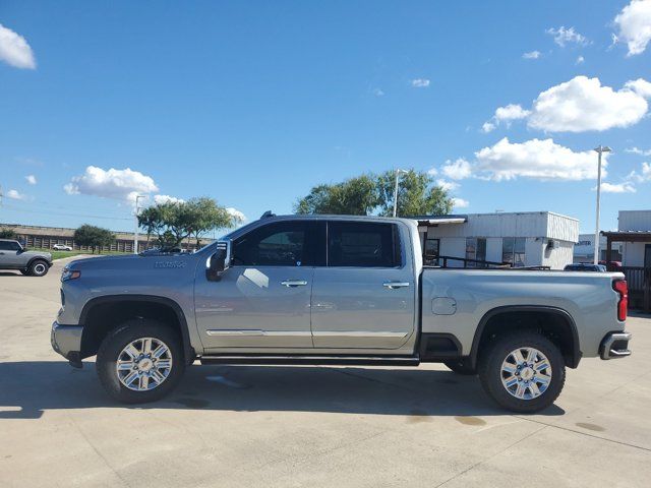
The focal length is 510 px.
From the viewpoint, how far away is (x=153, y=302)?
500 cm

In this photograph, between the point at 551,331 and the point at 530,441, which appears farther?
the point at 551,331

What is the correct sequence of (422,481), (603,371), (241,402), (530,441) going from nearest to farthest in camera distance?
(422,481) < (530,441) < (241,402) < (603,371)

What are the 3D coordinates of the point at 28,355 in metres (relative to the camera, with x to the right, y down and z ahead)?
(-4.12, 1.55, 7.12)

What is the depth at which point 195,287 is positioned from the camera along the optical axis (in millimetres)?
4941

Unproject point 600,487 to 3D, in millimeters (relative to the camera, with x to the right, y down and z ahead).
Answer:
(1883, 1667, 3506)

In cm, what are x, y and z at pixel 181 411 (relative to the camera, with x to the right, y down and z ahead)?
(-136, 158, 485)

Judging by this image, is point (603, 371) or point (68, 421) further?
point (603, 371)

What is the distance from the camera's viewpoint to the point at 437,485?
346cm

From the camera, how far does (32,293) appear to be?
1580 centimetres

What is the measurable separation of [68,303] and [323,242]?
254cm

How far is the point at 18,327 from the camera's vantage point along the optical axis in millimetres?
9367

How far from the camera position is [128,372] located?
4.92m

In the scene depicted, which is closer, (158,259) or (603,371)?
(158,259)

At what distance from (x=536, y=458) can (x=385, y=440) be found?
1180mm

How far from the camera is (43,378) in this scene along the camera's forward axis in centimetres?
594

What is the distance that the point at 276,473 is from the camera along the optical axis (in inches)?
140

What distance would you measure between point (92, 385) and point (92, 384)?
0.15 feet

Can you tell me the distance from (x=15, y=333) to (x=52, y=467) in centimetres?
615

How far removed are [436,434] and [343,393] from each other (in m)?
1.41

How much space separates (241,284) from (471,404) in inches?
107

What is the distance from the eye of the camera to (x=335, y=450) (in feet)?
13.1

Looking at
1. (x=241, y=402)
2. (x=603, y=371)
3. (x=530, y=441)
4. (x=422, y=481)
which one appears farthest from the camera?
(x=603, y=371)
